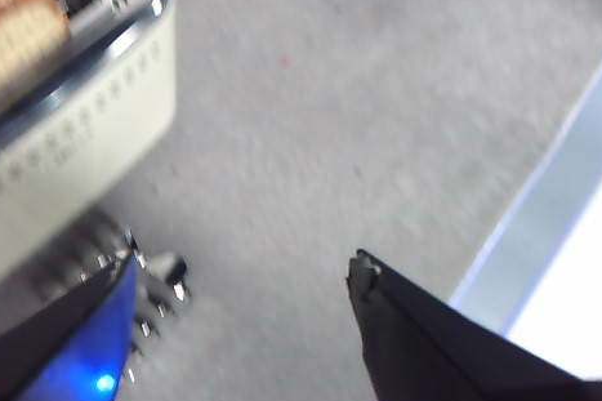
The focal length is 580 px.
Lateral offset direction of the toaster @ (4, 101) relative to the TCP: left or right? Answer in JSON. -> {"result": "left"}
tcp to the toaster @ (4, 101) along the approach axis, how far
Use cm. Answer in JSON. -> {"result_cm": 20.6}
